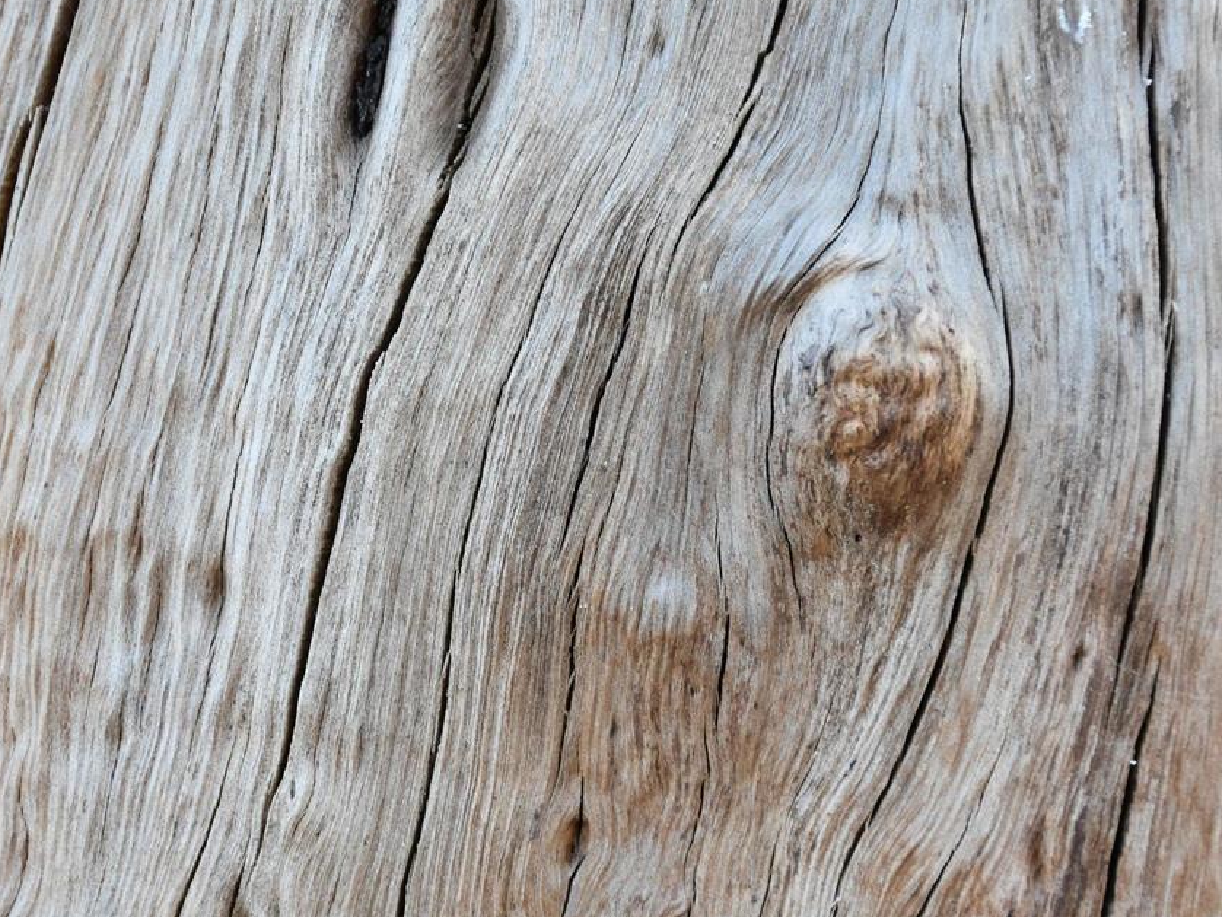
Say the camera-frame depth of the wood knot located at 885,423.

I'd estimate 10.2 inches.

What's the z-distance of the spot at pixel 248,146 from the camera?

Around 11.2 inches.

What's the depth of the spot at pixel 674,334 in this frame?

It's 10.7 inches away.

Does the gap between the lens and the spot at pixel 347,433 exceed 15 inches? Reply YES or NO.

NO

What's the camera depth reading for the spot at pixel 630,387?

About 10.8 inches.

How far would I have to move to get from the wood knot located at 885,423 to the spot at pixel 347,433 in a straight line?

3.4 inches or so.

